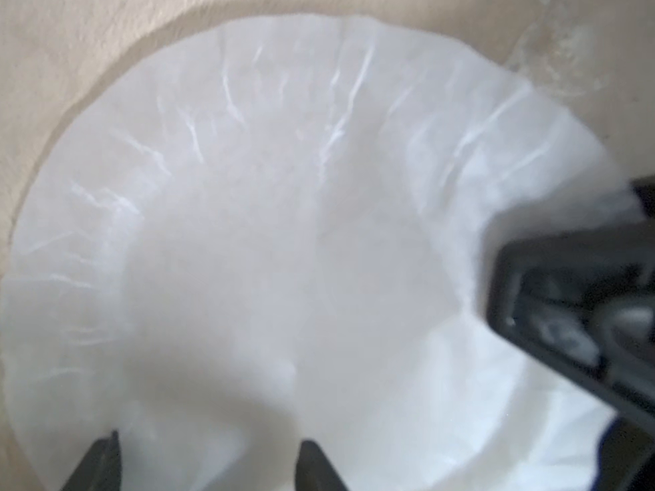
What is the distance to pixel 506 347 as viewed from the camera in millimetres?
115

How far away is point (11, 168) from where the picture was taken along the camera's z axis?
76mm

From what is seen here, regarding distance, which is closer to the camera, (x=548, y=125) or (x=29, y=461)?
(x=29, y=461)

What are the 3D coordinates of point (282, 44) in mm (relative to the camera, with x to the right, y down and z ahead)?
(-10, -40, 93)

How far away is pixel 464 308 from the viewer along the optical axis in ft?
0.36

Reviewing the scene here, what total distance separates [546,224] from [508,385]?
3.5 cm

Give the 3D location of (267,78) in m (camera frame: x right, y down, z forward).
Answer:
(-0.013, -0.033, 0.092)

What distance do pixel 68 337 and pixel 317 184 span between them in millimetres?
58

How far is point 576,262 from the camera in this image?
101 millimetres

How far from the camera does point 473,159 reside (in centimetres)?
10.9

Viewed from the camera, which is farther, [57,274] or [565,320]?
[565,320]

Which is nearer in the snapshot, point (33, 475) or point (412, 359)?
point (33, 475)

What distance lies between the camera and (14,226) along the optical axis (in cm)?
7.7

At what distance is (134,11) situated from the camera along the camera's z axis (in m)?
0.08

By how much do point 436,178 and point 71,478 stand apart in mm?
92

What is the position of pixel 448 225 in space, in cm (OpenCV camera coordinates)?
(2.4, -0.5, 10.7)

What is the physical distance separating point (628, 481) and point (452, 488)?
0.05 m

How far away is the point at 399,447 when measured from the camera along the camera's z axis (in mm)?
106

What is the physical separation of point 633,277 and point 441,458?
0.05 metres

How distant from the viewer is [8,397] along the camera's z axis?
0.253ft

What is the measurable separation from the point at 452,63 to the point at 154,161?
69 millimetres
